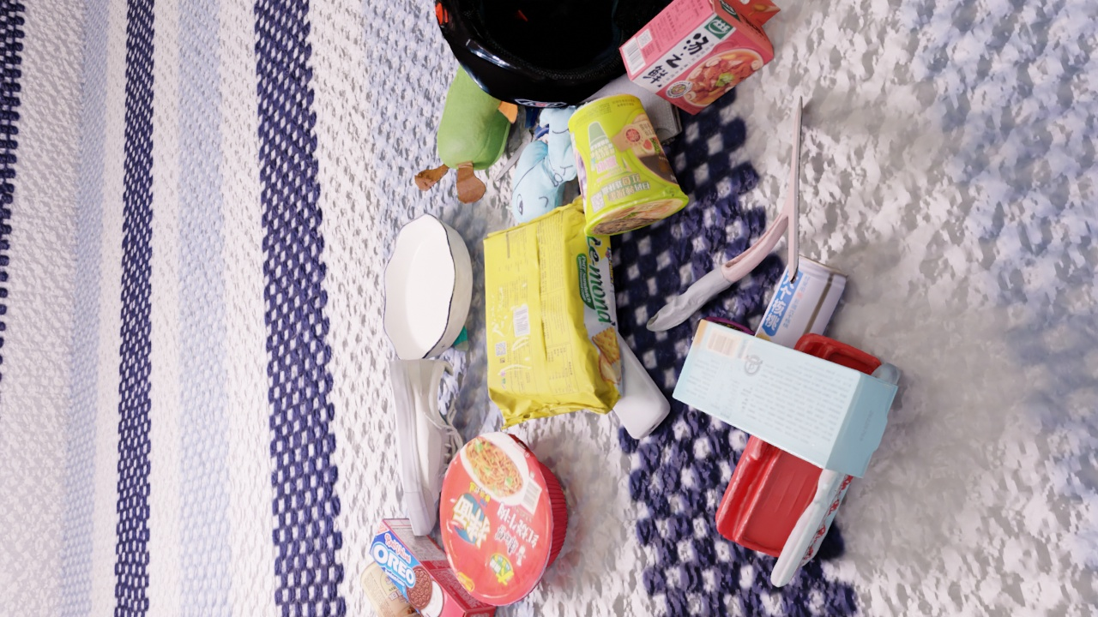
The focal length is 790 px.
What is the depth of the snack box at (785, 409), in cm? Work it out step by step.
Edge pixels: (684, 361), (882, 435)
True size ≈ 17.0 cm
Size in the image = √((882 − 684)² + (435 − 361)²) = 211 px
Depth = focal length × true size ÷ size in the image = 790 × 17.0 ÷ 211 = 63.6 cm
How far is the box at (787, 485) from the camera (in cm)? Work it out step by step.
Edge pixels: (878, 359), (772, 583)
True size ≈ 20.5 cm
Size in the image = √((878 − 772)² + (583 − 359)²) = 248 px
Depth = focal length × true size ÷ size in the image = 790 × 20.5 ÷ 248 = 65.3 cm
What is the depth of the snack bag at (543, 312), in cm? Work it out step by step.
Edge pixels: (577, 198), (598, 412)
True size ≈ 24.1 cm
Size in the image = √((598 − 577)² + (412 − 198)²) = 215 px
Depth = focal length × true size ÷ size in the image = 790 × 24.1 ÷ 215 = 88.6 cm
